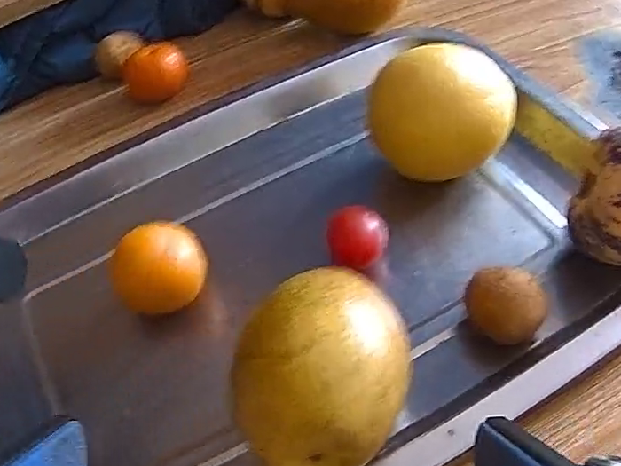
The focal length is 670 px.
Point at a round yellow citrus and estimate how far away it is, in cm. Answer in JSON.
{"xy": [441, 111], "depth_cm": 24.4}
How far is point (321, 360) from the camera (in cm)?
17.1
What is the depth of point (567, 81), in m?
0.31
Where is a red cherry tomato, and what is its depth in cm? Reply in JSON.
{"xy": [357, 235], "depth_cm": 24.2}
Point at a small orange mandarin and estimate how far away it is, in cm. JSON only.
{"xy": [157, 266], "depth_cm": 23.5}
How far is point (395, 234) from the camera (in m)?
0.26
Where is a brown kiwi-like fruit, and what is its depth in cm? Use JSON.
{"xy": [507, 305], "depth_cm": 20.9}
